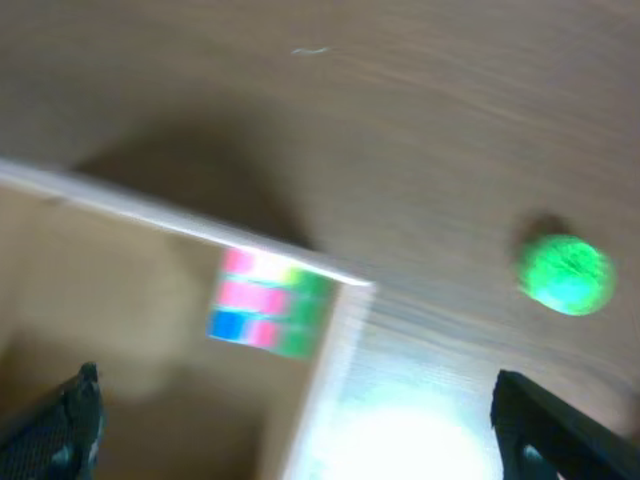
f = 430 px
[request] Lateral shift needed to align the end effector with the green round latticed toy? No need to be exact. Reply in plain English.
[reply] Compared with the fingertips, the green round latticed toy sits off to the side by 199 millimetres to the right.
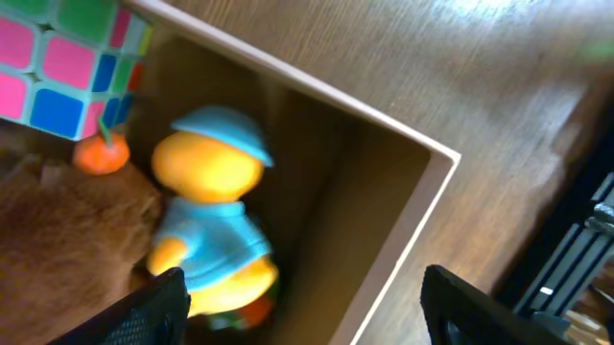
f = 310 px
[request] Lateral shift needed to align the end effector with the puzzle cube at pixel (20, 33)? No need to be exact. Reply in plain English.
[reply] Compared with the fingertips, the puzzle cube at pixel (20, 33) sits off to the side by 98 millimetres to the left.
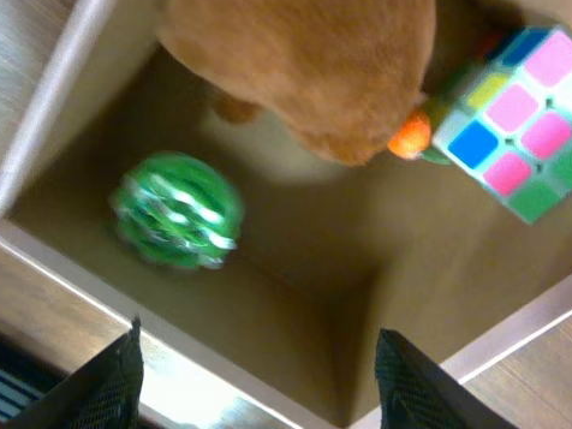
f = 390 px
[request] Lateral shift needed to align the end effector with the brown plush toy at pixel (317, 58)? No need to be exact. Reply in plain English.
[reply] Compared with the fingertips, the brown plush toy at pixel (317, 58) sits off to the side by 23 millimetres to the right.
